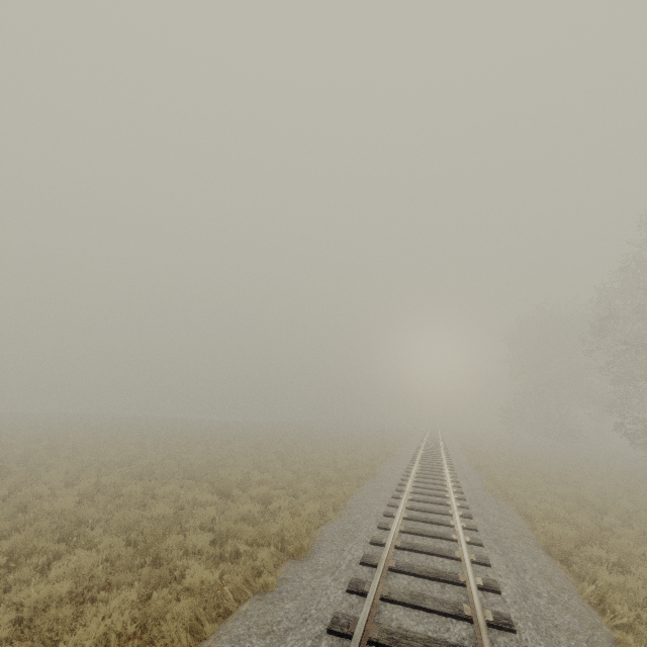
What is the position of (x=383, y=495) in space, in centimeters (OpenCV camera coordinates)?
(219, 627, 1177)

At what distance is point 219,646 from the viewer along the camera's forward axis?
4.31m

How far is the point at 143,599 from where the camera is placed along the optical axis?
5680 millimetres

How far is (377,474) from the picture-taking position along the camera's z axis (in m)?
15.9

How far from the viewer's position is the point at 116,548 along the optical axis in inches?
270

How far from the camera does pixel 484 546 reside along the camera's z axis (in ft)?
25.1

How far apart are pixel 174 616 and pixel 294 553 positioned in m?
2.64

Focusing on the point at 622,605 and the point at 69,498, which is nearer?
the point at 622,605

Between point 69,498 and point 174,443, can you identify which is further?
point 174,443

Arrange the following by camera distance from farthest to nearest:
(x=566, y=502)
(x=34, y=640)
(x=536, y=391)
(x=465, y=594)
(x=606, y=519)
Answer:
(x=536, y=391) > (x=566, y=502) > (x=606, y=519) > (x=465, y=594) > (x=34, y=640)

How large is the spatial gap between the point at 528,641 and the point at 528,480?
1511 cm

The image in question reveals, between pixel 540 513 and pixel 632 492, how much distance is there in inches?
350

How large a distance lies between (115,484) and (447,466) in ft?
53.7

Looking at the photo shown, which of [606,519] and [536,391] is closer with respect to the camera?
[606,519]

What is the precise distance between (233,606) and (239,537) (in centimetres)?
295

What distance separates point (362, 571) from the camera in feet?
20.1

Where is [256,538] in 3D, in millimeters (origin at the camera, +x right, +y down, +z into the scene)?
(-1729, 5525, 8320)

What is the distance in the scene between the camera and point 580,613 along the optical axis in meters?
5.50

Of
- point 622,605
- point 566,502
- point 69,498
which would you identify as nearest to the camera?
point 622,605

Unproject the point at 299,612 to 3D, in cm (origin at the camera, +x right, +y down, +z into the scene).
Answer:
(-37, 451, 505)

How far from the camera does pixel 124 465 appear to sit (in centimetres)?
1535
